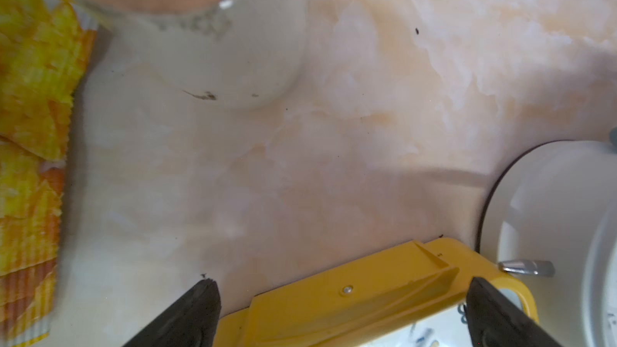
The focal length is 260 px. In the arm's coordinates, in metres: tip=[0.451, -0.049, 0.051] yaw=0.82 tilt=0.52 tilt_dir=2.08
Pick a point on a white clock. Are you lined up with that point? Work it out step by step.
White clock: pixel (604, 212)
Where the gripper would land: (326, 258)
Offset right in the picture ≈ 0.110 m
Offset up in the picture ≈ 0.025 m
Picture right, in the arm's axes = (cos(yaw), sin(yaw)) = (cos(0.82), sin(0.82)) = (0.682, 0.731)
Picture up, in the arm's axes = (-sin(yaw), cos(yaw)) = (-0.731, 0.682)
Move = offset right · picture right + offset up · picture up = 0.110 · (0.682, 0.731) + 0.025 · (-0.731, 0.682) = (0.057, 0.097) m
New position = tip + move = (0.451, -0.049) + (0.057, 0.097) = (0.508, 0.048) m
Distance to move = √(0.057² + 0.097²) = 0.113 m
Lined up (within 0.02 m)? 0.113 ≥ 0.02, so no
